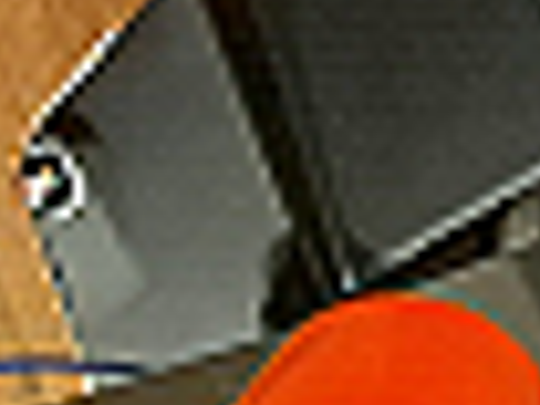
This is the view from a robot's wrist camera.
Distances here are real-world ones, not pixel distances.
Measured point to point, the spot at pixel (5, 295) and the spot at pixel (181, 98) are 0.693m apart.
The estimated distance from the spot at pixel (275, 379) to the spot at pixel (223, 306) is 0.424m.
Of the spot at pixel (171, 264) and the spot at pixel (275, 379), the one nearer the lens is the spot at pixel (275, 379).
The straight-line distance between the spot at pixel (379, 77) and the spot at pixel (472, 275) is 0.234m.
